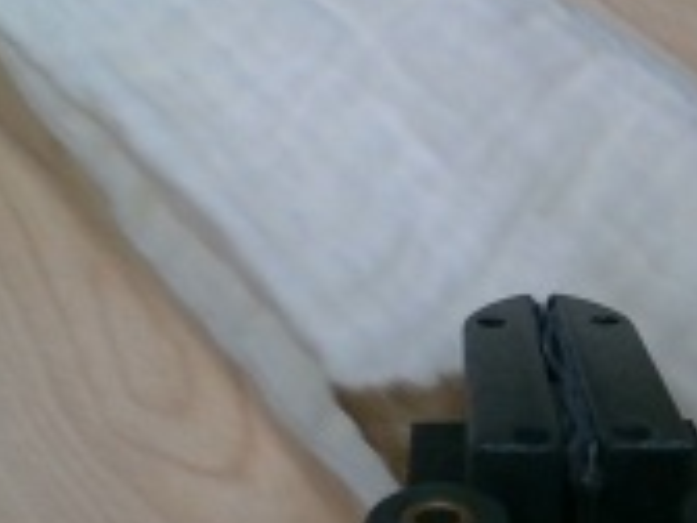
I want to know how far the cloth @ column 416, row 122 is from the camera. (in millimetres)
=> 144 millimetres
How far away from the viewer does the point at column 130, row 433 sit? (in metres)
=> 0.136 metres
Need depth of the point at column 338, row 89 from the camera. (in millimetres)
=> 152 millimetres
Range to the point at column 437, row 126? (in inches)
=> 5.6 inches
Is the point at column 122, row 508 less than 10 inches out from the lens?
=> yep
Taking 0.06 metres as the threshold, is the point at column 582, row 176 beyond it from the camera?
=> yep
